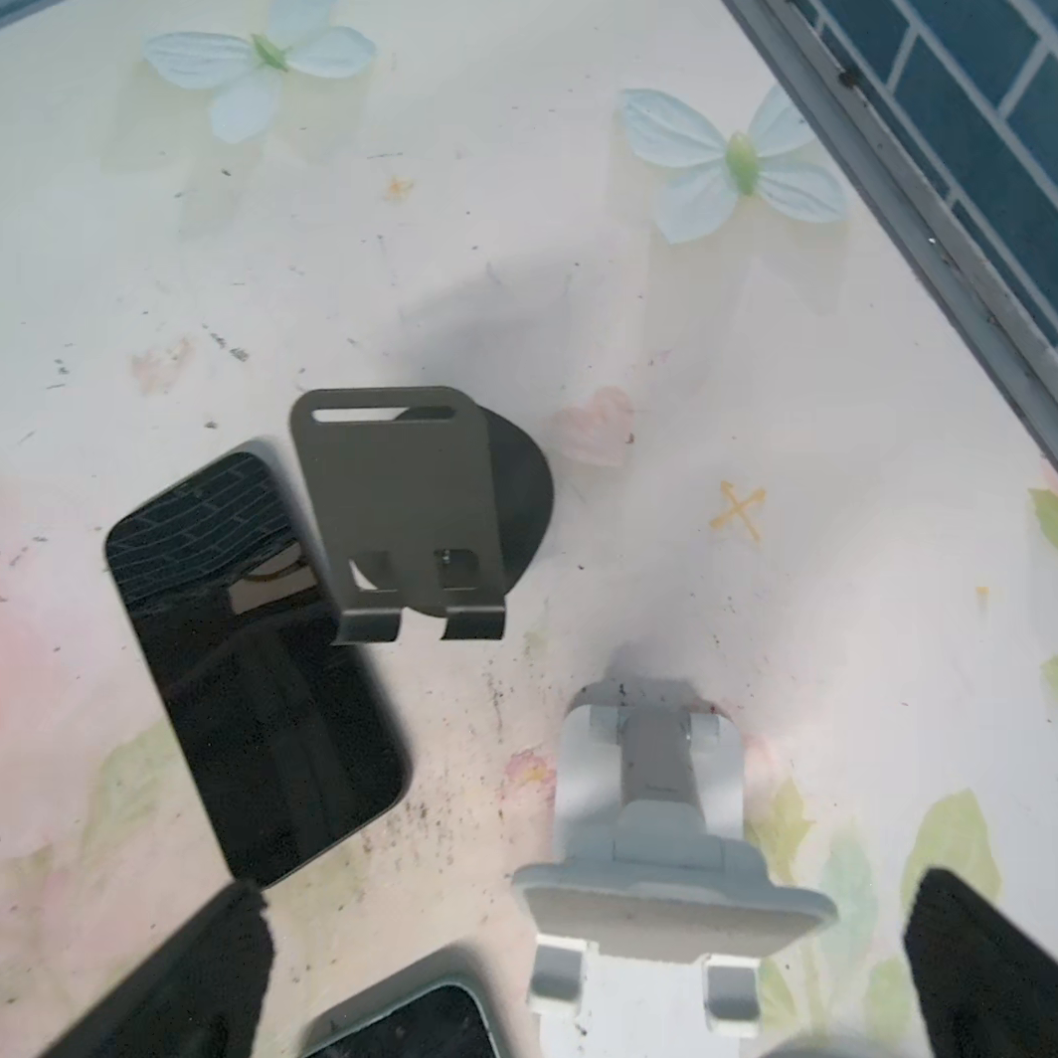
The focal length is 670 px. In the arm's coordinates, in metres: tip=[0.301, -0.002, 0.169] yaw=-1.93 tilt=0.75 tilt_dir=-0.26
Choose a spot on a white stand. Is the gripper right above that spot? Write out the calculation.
White stand: at (651, 1018)
Going straight down, the gripper lands at: (610, 803)
Error right in the image ≈ 0.013 m
Error up in the image ≈ -0.063 m
Image right, in the arm's axes = (cos(yaw), sin(yaw)) = (cos(-1.93), sin(-1.93)) = (-0.352, -0.936)
Image up, in the arm's axes = (-sin(yaw), cos(yaw)) = (0.936, -0.352)
Move = error right × image right + error up × image up = 0.013 × (-0.352, -0.936) + (-0.063) × (0.936, -0.352) = (-0.064, 0.010) m
Target = tip + move = (0.301, -0.002) + (-0.064, 0.010) = (0.237, 0.008) m
Length of the move = √((-0.064)² + 0.010²) = 0.065 m
Lined up (within 0.02 m)? 0.065 ≥ 0.02, so no
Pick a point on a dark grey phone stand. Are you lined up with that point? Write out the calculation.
Dark grey phone stand: at (426, 480)
Going straight down, the gripper lands at: (610, 803)
Error right in the image ≈ -0.053 m
Error up in the image ≈ 0.093 m
Image right, in the arm's axes = (cos(yaw), sin(yaw)) = (cos(-1.93), sin(-1.93)) = (-0.352, -0.936)
Image up, in the arm's axes = (-sin(yaw), cos(yaw)) = (0.936, -0.352)
Move = error right × image right + error up × image up = -0.053 × (-0.352, -0.936) + 0.093 × (0.936, -0.352) = (0.106, 0.017) m
Target = tip + move = (0.301, -0.002) + (0.106, 0.017) = (0.407, 0.015) m
Length of the move = √(0.106² + 0.017²) = 0.107 m
Lined up (within 0.02 m)? 0.107 ≥ 0.02, so no
